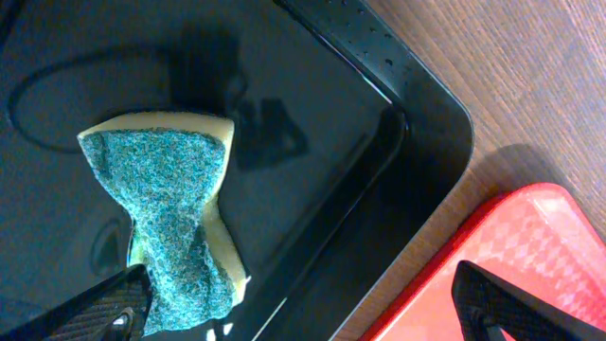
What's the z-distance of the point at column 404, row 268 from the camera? 0.21 m.
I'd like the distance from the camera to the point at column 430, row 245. 0.21 m.
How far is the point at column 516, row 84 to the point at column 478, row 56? 0.04 m.
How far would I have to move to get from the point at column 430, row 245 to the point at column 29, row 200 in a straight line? 0.22 m.
